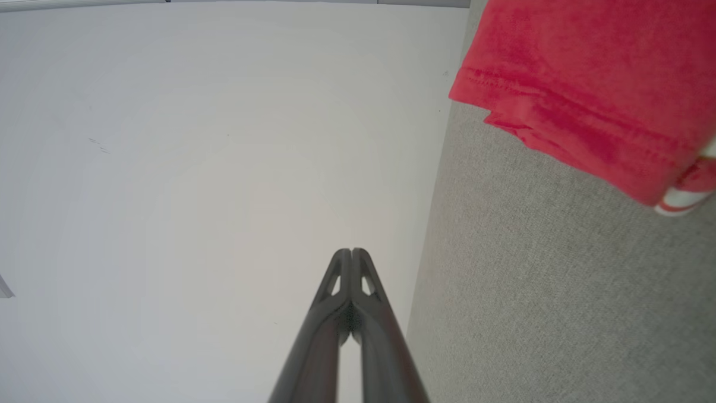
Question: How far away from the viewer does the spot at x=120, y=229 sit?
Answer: 585 mm

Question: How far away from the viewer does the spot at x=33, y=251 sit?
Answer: 575 mm

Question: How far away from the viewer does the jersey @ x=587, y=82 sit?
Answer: 113 mm

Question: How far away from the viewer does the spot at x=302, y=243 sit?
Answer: 621 mm

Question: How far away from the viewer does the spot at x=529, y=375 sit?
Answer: 191 mm

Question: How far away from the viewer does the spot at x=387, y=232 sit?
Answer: 626 mm

